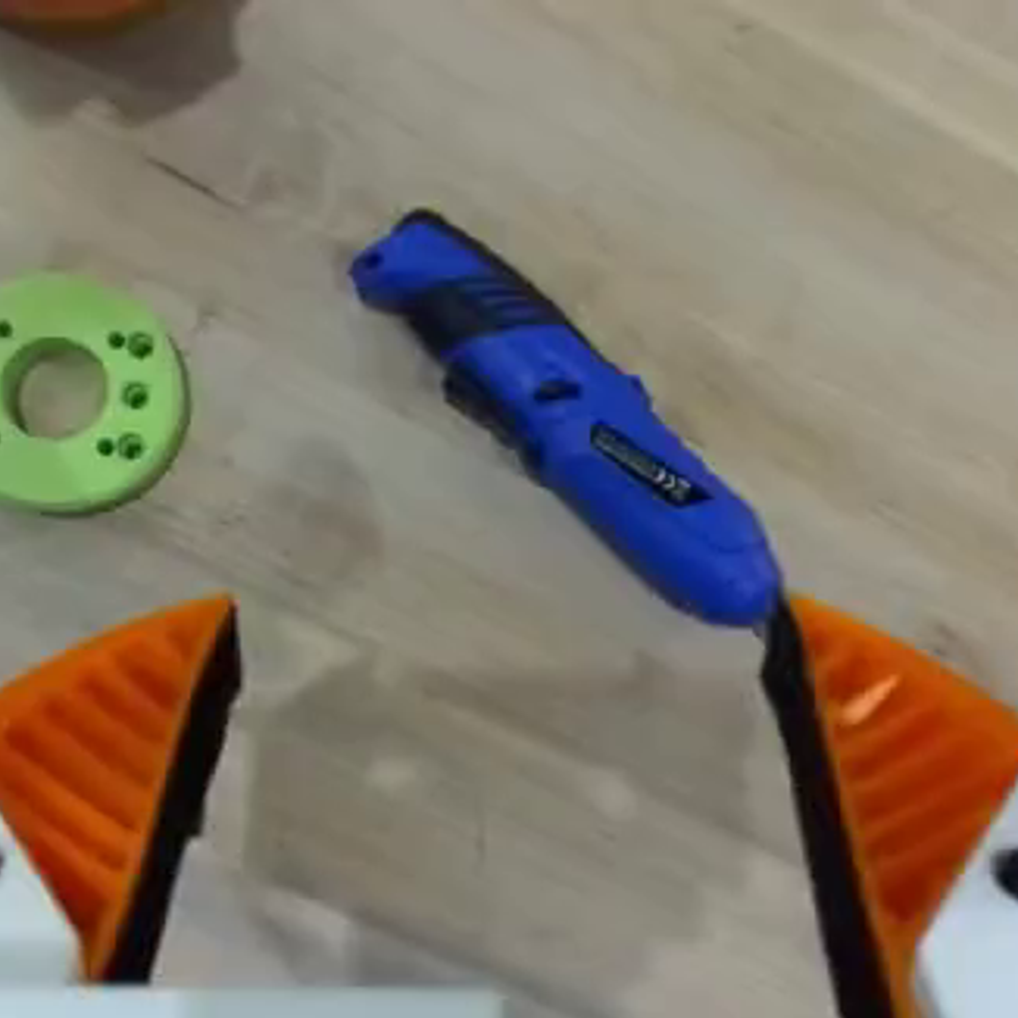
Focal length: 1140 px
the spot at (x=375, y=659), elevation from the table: 0 centimetres
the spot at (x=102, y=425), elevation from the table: 2 centimetres
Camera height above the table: 44 centimetres
